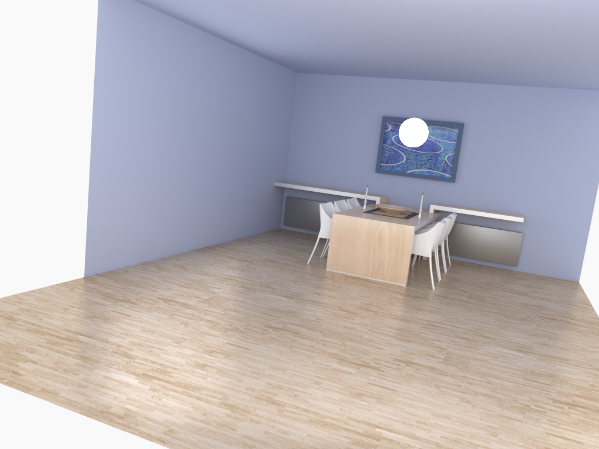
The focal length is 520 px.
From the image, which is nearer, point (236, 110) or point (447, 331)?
point (447, 331)

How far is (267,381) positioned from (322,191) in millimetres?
5337

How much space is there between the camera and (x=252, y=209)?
8.12 meters

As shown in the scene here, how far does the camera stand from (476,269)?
7.58 m

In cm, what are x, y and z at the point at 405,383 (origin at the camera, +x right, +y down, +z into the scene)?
(71, 107, 348)

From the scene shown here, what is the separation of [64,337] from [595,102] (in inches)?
284

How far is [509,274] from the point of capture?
24.5ft

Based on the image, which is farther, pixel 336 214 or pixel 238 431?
pixel 336 214

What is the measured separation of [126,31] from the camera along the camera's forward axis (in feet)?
16.5

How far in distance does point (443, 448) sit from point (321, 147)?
6.54m

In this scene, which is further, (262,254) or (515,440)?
(262,254)

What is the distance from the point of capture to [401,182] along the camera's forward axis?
833cm

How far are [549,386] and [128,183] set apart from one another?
4253 millimetres

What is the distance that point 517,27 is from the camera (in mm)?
4465

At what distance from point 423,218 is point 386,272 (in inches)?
45.8

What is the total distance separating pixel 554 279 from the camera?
7498 mm

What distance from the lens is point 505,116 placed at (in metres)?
7.65

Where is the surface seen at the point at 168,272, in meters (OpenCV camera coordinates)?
(-1.40, 0.51, 5.53)

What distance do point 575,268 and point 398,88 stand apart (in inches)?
148

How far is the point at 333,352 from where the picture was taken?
152 inches

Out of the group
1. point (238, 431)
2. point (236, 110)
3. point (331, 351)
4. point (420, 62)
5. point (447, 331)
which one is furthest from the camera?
point (236, 110)

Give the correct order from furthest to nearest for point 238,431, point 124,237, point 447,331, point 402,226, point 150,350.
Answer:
1. point 402,226
2. point 124,237
3. point 447,331
4. point 150,350
5. point 238,431

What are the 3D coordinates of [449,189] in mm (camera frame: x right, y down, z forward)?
(2329, -540, 8051)
